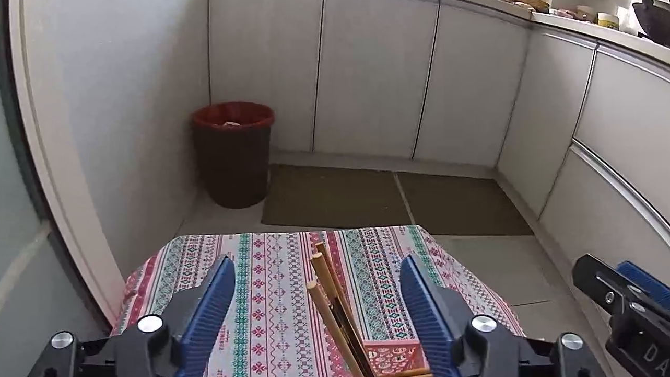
What's the end-to-end length of the red-rimmed bin? Use a full sentence. A ruler laid along the red-rimmed bin would read about 14.4 inches.
Give me the range from the camera to the red-rimmed bin. Use a full sentence. As far as I can tell, the red-rimmed bin is 35.3 inches from the camera.
